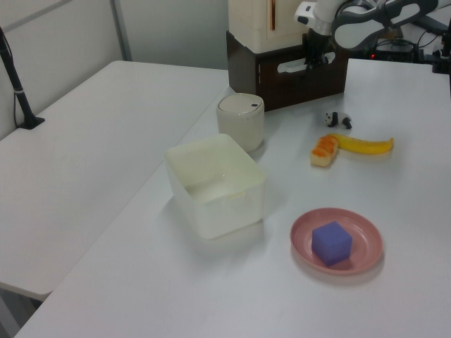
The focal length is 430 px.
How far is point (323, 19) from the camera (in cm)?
116.7
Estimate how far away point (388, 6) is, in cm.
97.5
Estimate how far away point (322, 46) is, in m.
1.253
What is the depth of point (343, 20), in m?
1.050
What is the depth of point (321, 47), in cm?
125.8
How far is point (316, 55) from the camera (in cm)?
129.8
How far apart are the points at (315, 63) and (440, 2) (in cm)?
42.9
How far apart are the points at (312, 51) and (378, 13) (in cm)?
31.5
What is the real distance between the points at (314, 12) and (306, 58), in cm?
19.7
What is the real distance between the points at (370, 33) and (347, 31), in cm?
5.5
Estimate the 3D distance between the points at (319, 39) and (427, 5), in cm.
34.1
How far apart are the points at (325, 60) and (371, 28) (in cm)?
26.4
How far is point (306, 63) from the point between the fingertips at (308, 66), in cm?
1.5
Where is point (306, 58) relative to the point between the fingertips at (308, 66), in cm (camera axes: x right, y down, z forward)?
-1.0, -1.9, -3.1
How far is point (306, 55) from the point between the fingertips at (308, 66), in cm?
4.6
